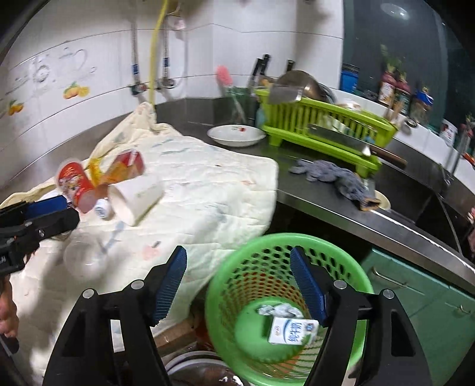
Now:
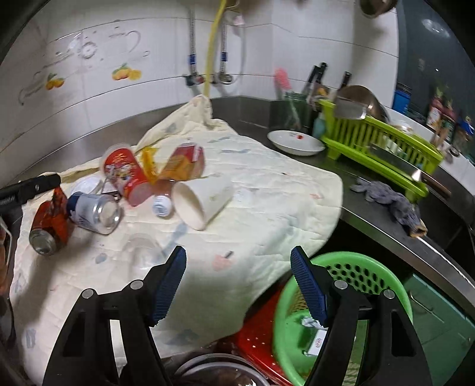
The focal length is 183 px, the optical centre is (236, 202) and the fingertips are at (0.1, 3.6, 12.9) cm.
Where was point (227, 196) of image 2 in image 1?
[156, 192]
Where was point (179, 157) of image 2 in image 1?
[117, 163]
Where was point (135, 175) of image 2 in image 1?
[82, 184]
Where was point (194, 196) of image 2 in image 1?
[122, 196]
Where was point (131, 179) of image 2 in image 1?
[79, 189]
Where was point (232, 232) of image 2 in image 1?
[160, 224]
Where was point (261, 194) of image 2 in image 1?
[192, 187]
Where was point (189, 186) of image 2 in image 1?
[118, 187]
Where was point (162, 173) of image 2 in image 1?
[102, 180]
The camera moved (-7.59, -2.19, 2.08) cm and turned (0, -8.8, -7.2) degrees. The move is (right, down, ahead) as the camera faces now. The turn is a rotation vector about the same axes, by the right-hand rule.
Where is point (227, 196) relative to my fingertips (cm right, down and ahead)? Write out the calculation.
In image 1: (156, 192)
Lens distortion: too large to triangulate
Depth ≈ 29.3 cm
Right of the camera = (x - centre x) · depth / focal length = (227 - 236) · 29.3 / 183 = -1.4 cm
Down from the camera = (y - centre y) · depth / focal length = (196 - 202) · 29.3 / 183 = -1.0 cm
Offset = (right, down, depth) - fingertips = (-1.4, -1.0, 29.3) - (0.1, 3.6, 12.9) = (-1.5, -4.6, 16.4) cm
Would the fingertips close on that exact spot? no
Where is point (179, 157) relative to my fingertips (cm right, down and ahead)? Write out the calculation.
In image 1: (117, 163)
Lens distortion: too large to triangulate
Depth ≈ 32.6 cm
Right of the camera ≈ -10.7 cm
Down from the camera ≈ -8.5 cm
Offset = (right, down, depth) - fingertips = (-10.7, -8.5, 32.6) - (0.1, 3.6, 12.9) = (-10.8, -12.1, 19.7) cm
Would the fingertips close on that exact spot? no
